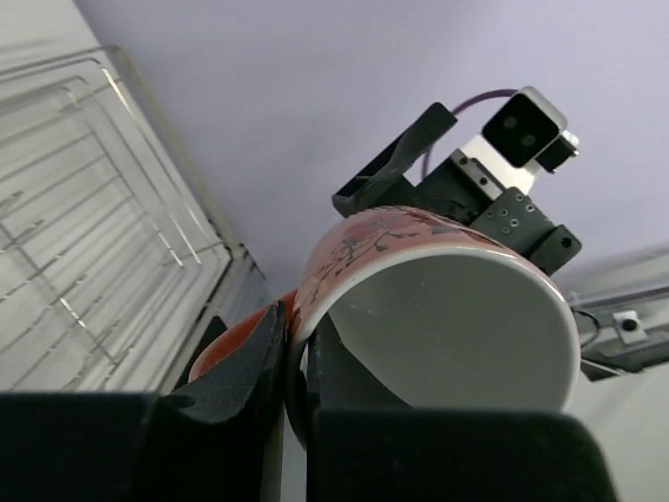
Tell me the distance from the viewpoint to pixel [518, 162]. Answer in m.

0.335 m

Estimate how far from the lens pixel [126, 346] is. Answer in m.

0.548 m

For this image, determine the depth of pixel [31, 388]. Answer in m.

0.426 m

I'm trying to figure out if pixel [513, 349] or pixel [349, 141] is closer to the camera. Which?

Pixel [513, 349]

